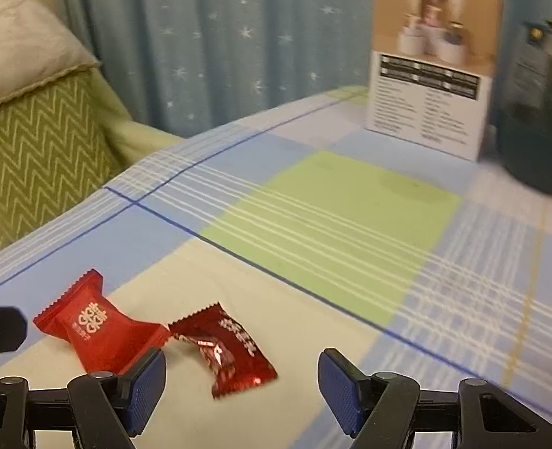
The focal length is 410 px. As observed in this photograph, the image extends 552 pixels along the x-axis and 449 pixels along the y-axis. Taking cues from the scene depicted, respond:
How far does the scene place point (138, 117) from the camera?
1.161 meters

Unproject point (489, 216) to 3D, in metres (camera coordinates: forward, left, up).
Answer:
(0.309, -0.178, 0.010)

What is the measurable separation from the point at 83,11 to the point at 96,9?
6.0 cm

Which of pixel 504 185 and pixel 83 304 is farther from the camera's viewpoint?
pixel 504 185

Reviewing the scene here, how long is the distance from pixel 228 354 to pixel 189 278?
0.076 metres

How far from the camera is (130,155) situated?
0.983m

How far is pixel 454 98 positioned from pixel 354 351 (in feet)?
0.984

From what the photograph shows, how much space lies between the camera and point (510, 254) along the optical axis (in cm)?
26.7

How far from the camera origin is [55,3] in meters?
1.071

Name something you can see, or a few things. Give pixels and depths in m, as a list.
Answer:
- smaller dark red foil candy (226,351): 0.190 m
- bright red packet (100,334): 0.184 m

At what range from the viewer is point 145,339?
0.191m

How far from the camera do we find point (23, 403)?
6.7 centimetres

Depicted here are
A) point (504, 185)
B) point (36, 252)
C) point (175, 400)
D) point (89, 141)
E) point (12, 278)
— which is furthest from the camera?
point (89, 141)

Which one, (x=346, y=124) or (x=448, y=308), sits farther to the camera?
(x=346, y=124)

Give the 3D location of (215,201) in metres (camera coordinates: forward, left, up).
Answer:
(0.326, 0.048, 0.019)

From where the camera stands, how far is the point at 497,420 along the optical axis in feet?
0.239

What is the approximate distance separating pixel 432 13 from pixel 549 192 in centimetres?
20.8

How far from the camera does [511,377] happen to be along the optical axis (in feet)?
0.597
